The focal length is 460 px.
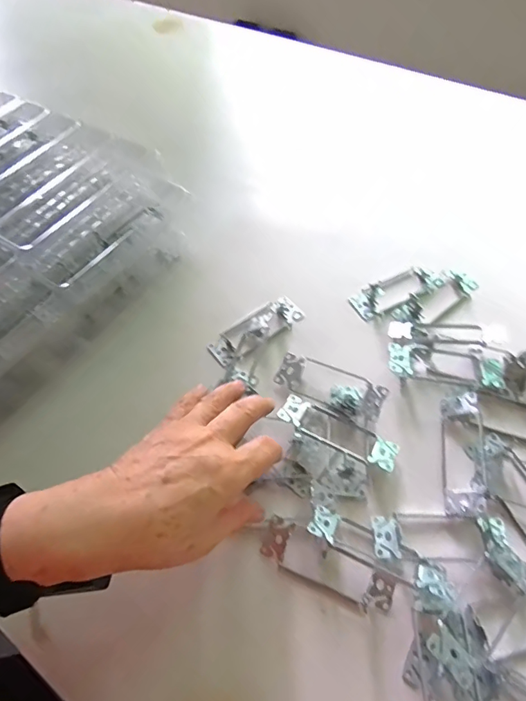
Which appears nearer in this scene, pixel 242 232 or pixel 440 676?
pixel 440 676

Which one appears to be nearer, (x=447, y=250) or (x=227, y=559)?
(x=227, y=559)

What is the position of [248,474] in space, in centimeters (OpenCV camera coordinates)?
(-1.0, 8.3, 30.8)

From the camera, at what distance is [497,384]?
1.390ft

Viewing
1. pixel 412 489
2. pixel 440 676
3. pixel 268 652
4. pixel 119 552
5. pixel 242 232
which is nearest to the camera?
pixel 119 552

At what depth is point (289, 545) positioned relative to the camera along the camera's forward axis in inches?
14.69

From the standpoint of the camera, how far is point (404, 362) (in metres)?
0.43

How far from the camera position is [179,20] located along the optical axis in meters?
0.94

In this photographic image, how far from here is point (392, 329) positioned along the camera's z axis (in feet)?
1.53

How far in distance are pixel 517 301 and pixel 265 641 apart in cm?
43.8

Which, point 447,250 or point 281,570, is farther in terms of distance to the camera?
point 447,250

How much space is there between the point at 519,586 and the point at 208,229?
0.48m

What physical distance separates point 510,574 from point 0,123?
0.69m

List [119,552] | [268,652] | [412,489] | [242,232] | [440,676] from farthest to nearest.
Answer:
1. [242,232]
2. [412,489]
3. [268,652]
4. [440,676]
5. [119,552]

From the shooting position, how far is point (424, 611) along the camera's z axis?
33.3 cm

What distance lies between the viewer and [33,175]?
0.50m

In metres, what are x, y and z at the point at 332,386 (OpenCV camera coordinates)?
(0.069, 0.036, 0.452)

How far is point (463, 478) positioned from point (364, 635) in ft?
0.49

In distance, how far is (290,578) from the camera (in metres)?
0.37

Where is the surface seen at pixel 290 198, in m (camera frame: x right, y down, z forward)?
(0.037, -0.207, 0.626)

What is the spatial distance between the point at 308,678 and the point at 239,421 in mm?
199

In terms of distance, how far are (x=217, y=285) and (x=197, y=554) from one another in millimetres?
375

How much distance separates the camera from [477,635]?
329mm
